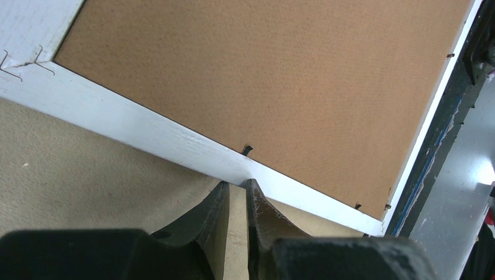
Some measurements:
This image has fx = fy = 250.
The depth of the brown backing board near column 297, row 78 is 7 inches.
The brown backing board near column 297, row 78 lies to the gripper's right.
